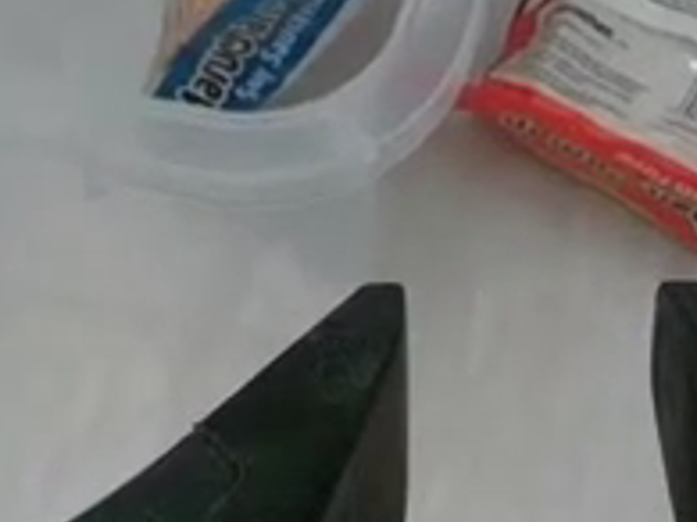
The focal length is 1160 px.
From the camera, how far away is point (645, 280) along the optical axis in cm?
30.7

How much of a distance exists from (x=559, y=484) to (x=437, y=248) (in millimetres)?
69

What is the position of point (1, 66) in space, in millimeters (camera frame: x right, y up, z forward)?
(-100, 57, 341)

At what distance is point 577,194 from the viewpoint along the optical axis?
31.7cm

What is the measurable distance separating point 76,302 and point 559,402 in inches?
5.04

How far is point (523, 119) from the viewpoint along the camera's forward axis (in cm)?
29.8

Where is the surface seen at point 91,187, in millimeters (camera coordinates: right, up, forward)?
(-70, 21, 325)

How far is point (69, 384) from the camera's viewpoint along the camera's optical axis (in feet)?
0.998

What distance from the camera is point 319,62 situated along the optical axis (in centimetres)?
33.6

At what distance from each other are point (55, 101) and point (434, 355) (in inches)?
5.18

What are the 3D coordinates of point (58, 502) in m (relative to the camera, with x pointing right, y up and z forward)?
(-0.069, -0.057, 0.293)

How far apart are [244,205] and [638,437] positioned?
12.1cm

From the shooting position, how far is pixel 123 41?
343mm

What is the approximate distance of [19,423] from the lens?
0.987ft

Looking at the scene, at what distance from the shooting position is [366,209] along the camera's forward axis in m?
0.319

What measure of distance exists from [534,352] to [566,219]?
3.9 centimetres

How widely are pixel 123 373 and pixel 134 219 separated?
4.3 centimetres

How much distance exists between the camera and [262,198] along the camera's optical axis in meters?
0.321
